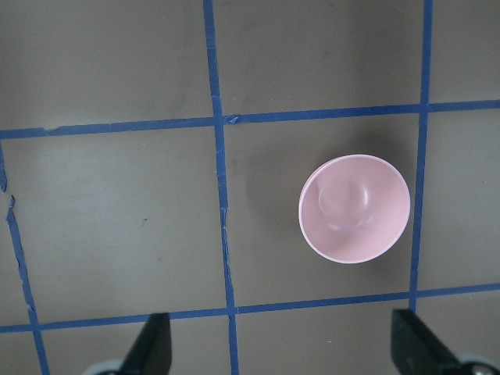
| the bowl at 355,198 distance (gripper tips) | 29.4 cm |
